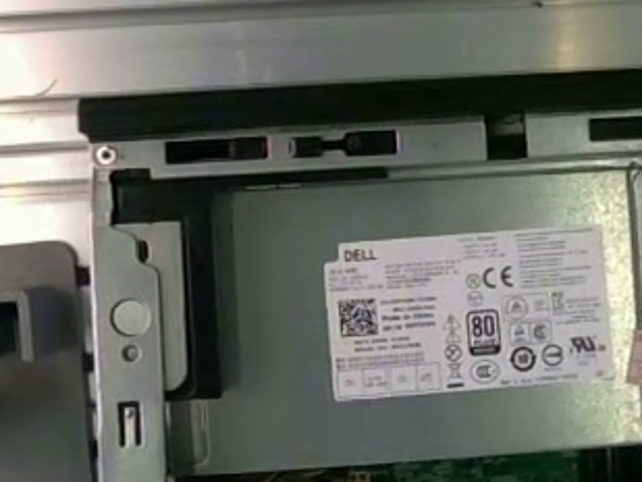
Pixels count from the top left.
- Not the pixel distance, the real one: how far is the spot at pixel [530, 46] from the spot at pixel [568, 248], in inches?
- Straight line: 7.5 in.
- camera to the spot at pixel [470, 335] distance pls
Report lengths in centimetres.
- The camera is 22.5 cm from the spot at pixel [470, 335].
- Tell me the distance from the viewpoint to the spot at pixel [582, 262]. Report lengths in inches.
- It's 8.9 in away.
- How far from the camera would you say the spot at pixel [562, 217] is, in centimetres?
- Somewhere near 22.7 cm.
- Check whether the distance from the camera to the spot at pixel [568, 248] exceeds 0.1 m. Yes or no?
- yes
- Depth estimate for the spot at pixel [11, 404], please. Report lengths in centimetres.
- 36.9 cm from the camera.
